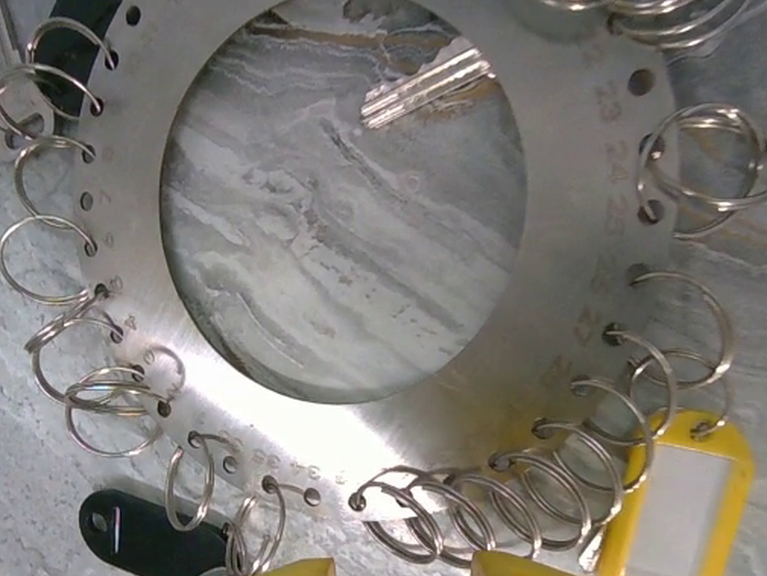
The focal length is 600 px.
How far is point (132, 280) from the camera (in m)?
0.149
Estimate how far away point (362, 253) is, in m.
0.132
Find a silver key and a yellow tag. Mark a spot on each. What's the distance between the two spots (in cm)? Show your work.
Silver key: at (459, 66), depth ≈ 12.1 cm
Yellow tag: at (667, 541), depth ≈ 11.8 cm
Gap in the image plane ≈ 10.5 cm
Depth gap = 12.1 - 11.8 = 0.3 cm
Distance = √(gap in the image plane² + depth gap²) = √(10.5² + 0.3²) = 10.5 cm
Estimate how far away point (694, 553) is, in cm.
11.6
